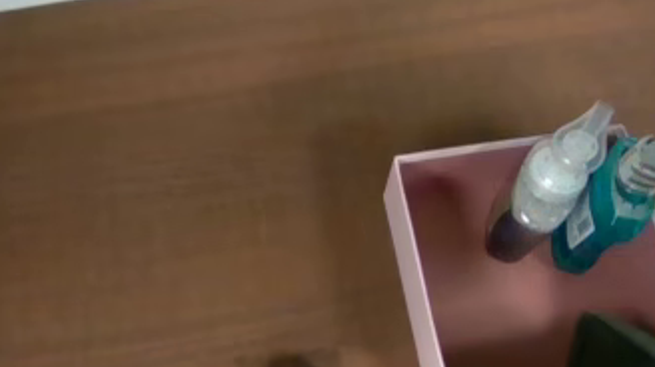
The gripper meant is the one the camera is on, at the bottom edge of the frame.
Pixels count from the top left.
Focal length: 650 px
Is the gripper to the left of the teal bottle in the image? Answer in JSON. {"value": true}
What advance is still needed to bring the fingertips level with the teal bottle? Measure in mm. Answer in JSON. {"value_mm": 315}
